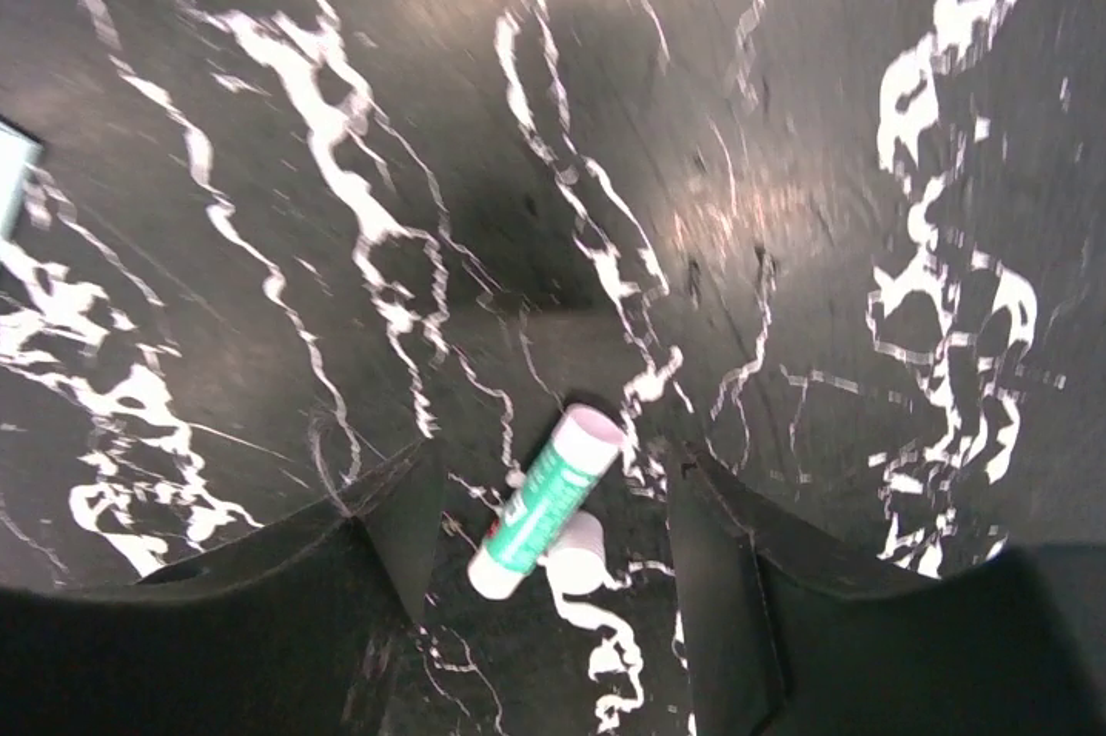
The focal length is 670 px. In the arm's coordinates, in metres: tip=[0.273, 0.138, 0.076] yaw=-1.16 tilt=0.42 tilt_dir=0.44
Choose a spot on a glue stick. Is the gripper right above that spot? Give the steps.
Glue stick: at (587, 439)
Where the gripper would land: (560, 341)
Offset right in the picture ~ 0.009 m
Offset up in the picture ~ -0.027 m
Picture right, in the arm's axes = (cos(yaw), sin(yaw)) = (cos(-1.16), sin(-1.16)) = (0.399, -0.917)
Picture up, in the arm's axes = (-sin(yaw), cos(yaw)) = (0.917, 0.399)
Move = offset right * picture right + offset up * picture up = 0.009 * (0.399, -0.917) + (-0.027) * (0.917, 0.399) = (-0.021, -0.019) m
Target = tip + move = (0.273, 0.138) + (-0.021, -0.019) = (0.252, 0.119) m
Distance to move = sqrt((-0.021)**2 + (-0.019)**2) = 0.028 m
Lined up (within 0.02 m)? 0.028 >= 0.02, so no
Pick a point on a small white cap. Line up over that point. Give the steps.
Small white cap: at (496, 581)
Where the gripper would land: (560, 341)
Offset right in the picture ~ -0.023 m
Offset up in the picture ~ -0.082 m
Picture right, in the arm's axes = (cos(yaw), sin(yaw)) = (cos(-1.16), sin(-1.16)) = (0.399, -0.917)
Picture up, in the arm's axes = (-sin(yaw), cos(yaw)) = (0.917, 0.399)
Move = offset right * picture right + offset up * picture up = -0.023 * (0.399, -0.917) + (-0.082) * (0.917, 0.399) = (-0.084, -0.012) m
Target = tip + move = (0.273, 0.138) + (-0.084, -0.012) = (0.189, 0.126) m
Distance to move = sqrt((-0.084)**2 + (-0.012)**2) = 0.085 m
Lined up before moving (within 0.02 m)? 0.085 >= 0.02, so no
